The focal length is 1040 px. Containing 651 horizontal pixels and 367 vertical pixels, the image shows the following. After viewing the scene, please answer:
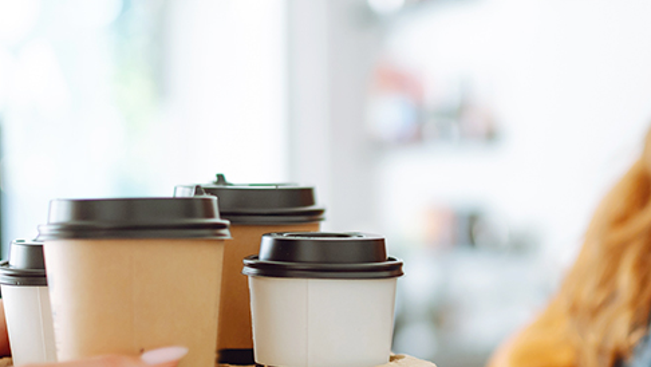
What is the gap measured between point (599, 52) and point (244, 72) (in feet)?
4.60

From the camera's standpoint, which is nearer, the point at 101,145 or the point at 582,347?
the point at 582,347

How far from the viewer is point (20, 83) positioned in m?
3.70

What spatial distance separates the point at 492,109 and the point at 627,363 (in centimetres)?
187

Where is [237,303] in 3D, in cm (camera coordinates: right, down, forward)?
(-6, 8, 73)

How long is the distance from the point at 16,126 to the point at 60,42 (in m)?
0.33

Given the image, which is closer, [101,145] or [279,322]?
[279,322]

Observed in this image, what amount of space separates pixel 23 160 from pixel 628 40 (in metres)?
2.19

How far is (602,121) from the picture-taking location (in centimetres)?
254

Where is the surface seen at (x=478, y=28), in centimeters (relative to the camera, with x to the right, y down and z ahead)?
(45, -45, 299)

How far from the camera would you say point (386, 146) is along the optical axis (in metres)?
3.39

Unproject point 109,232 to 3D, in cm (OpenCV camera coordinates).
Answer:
(-12, 3, 59)

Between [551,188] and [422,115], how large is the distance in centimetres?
58

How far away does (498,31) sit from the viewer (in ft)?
9.59

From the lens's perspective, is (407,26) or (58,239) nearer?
(58,239)

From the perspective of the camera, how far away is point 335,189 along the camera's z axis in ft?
11.3

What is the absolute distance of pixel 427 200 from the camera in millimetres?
3201

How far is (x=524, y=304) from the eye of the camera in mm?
2745

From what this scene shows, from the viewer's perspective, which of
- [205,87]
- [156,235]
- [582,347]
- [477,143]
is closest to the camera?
[156,235]

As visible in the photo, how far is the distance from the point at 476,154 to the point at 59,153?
1558 millimetres

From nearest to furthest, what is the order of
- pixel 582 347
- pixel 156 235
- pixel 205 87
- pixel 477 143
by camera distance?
pixel 156 235 < pixel 582 347 < pixel 477 143 < pixel 205 87

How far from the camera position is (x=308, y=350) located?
2.13 ft

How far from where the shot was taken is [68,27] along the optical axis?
3759 mm
